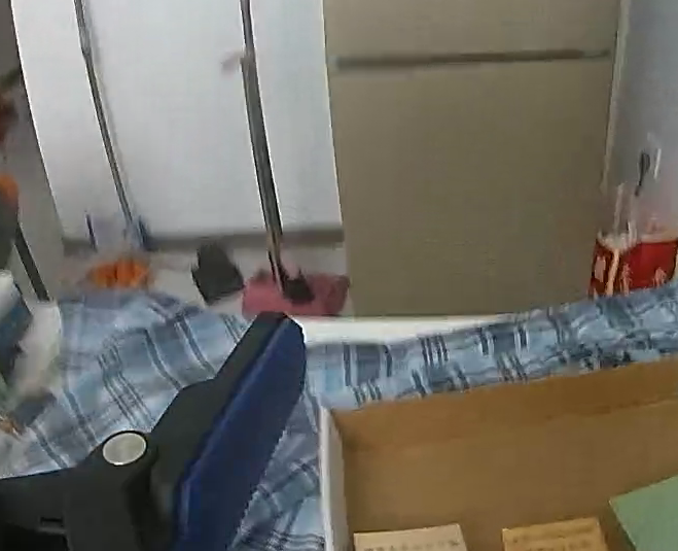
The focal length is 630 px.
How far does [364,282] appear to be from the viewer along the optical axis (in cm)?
132.2

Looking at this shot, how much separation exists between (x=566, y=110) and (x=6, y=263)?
117.3 centimetres

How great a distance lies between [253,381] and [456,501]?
0.916 feet

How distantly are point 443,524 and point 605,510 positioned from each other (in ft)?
0.301

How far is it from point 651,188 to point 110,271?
1540 mm

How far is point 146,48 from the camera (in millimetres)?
1539

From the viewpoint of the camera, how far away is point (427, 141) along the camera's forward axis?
3.690 feet

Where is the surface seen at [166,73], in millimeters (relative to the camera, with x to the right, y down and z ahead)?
(-477, -500, 1578)

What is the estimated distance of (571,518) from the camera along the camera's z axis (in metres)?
0.325

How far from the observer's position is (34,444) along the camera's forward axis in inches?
13.98

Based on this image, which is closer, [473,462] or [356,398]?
[473,462]

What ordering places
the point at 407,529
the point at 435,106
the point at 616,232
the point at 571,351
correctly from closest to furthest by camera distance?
1. the point at 407,529
2. the point at 571,351
3. the point at 435,106
4. the point at 616,232

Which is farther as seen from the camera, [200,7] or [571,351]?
[200,7]

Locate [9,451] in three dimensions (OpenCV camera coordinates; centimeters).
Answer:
(-21.3, 11.8, 35.2)

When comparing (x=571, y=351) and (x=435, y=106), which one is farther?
(x=435, y=106)

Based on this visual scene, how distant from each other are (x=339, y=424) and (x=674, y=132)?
127.8cm

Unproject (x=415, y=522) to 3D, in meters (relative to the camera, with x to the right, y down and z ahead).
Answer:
(0.035, 0.141, 0.339)

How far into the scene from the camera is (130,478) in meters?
0.083

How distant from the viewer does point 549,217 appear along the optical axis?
121.5 centimetres

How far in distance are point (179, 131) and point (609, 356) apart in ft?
4.874

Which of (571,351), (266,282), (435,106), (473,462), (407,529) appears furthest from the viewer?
(266,282)

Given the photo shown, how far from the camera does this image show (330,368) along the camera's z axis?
1.444 feet

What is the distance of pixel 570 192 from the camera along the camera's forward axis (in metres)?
1.180
